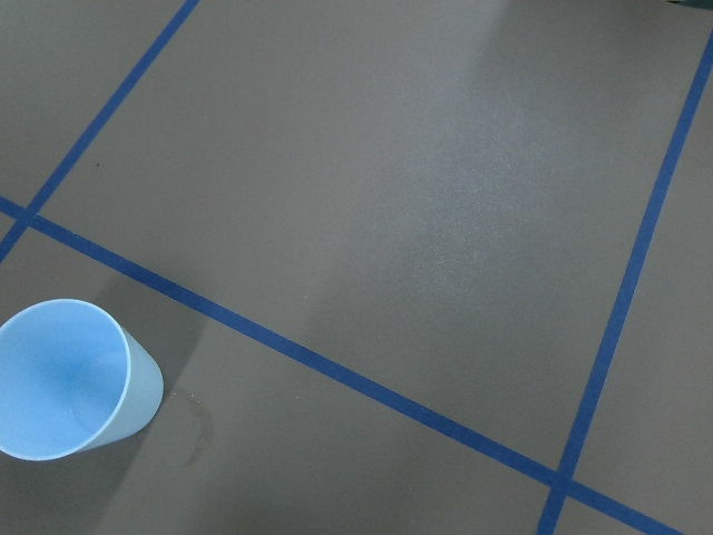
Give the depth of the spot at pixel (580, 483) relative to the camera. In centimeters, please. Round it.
About 32 cm
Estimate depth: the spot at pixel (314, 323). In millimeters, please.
About 345 mm
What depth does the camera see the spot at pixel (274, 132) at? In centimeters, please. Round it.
About 39 cm
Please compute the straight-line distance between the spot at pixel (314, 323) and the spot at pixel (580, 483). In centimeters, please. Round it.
About 19 cm
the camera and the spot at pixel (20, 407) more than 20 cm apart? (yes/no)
Yes
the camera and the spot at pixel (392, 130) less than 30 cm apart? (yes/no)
No
